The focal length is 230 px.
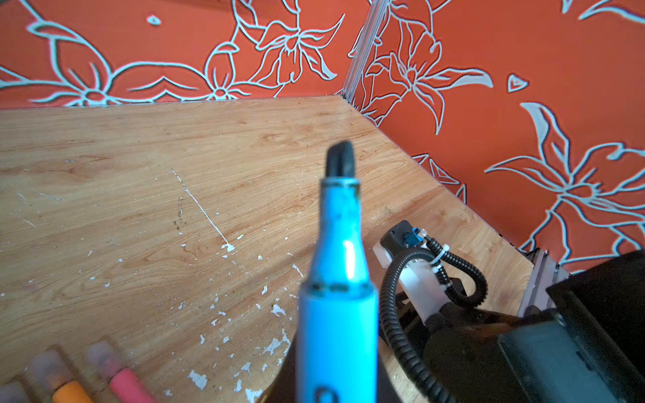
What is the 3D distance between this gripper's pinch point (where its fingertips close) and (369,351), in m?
0.039

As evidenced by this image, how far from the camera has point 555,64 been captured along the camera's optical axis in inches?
18.49

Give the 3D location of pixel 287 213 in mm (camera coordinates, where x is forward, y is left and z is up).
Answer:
(393, 70, -31)

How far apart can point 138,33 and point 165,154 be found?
0.736 ft

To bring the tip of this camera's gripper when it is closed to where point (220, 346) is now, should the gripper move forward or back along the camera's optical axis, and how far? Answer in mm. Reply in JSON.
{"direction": "forward", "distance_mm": 152}

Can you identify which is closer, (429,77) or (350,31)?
(429,77)

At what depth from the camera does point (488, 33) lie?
53.3 centimetres

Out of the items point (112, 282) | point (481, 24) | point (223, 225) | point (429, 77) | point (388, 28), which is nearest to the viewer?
point (112, 282)

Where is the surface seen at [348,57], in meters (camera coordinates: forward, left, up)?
(0.765, -0.068, 0.429)

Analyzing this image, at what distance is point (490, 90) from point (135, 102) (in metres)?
0.814

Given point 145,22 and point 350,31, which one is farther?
point 350,31

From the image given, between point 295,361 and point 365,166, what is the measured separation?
1.704 ft

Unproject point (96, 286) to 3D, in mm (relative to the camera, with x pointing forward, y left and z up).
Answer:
(247, 253, -95)

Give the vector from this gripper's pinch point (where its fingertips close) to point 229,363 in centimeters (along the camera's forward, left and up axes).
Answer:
(14.5, 10.4, -11.7)

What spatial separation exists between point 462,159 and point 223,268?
65.4cm

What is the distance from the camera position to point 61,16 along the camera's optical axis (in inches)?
13.83

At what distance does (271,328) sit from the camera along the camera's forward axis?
27.2cm

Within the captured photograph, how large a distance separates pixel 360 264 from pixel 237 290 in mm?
275

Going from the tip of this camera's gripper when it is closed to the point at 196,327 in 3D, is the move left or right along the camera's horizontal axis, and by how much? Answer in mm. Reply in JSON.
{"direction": "left", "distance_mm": 145}

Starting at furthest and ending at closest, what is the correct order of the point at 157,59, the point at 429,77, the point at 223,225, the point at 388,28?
1. the point at 388,28
2. the point at 429,77
3. the point at 157,59
4. the point at 223,225

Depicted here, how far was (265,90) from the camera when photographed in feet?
2.132

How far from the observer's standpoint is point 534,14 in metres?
0.473

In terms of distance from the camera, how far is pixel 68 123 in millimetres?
372

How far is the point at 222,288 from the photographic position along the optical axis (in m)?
0.284

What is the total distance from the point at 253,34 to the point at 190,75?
0.171 m

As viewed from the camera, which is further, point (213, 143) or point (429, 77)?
point (429, 77)

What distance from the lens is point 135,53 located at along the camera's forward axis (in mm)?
430
